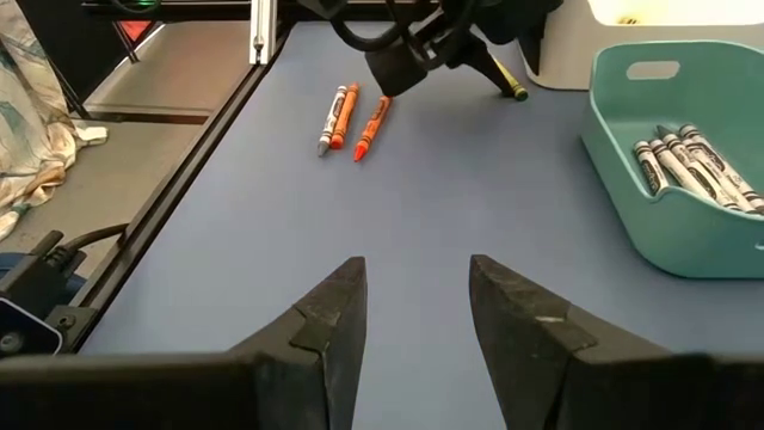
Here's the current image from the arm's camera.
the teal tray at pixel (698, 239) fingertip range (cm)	15.0
